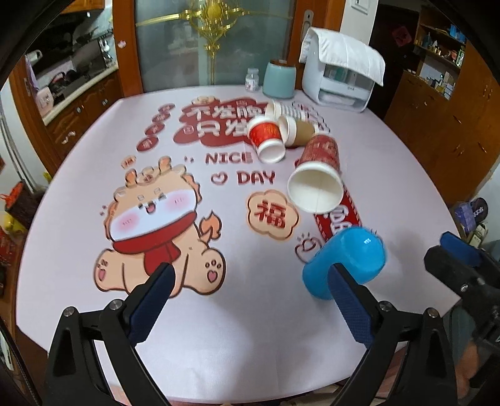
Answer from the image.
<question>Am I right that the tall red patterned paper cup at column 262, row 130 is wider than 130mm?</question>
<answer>nope</answer>
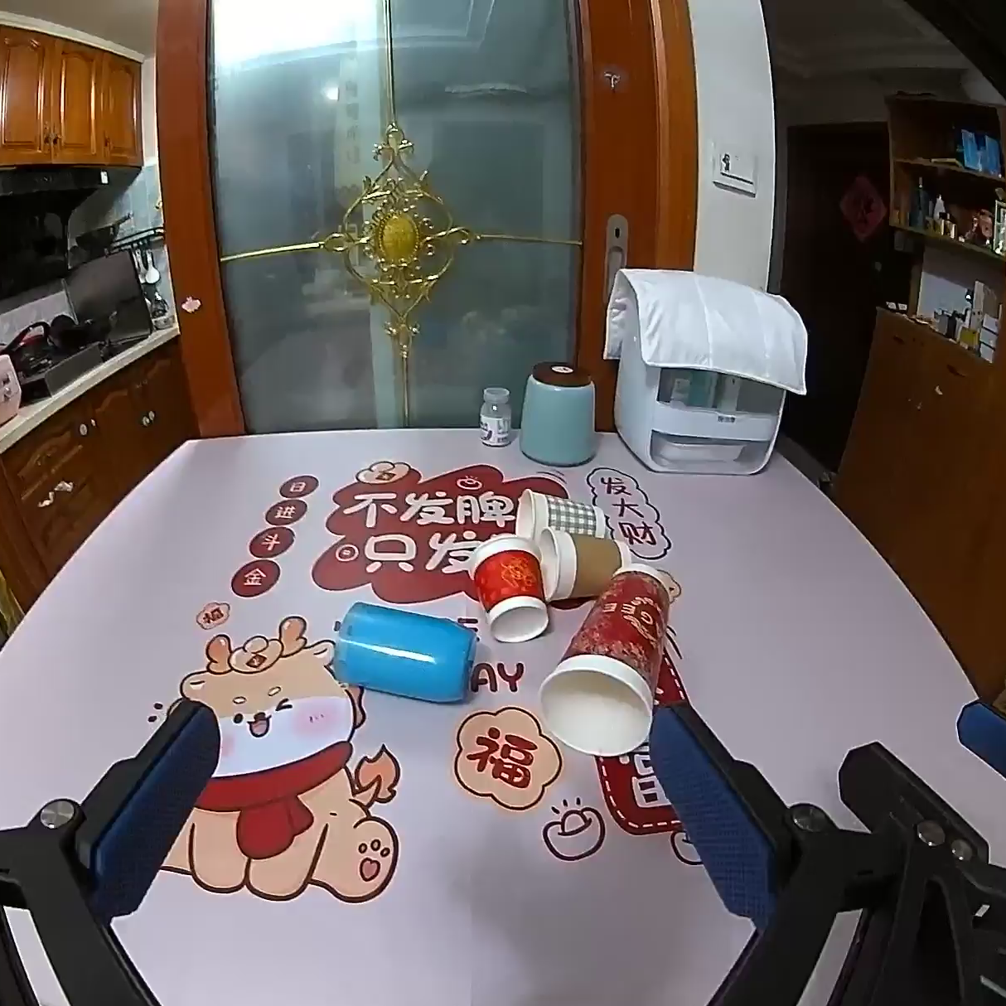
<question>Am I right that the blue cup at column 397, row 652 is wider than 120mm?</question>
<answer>nope</answer>
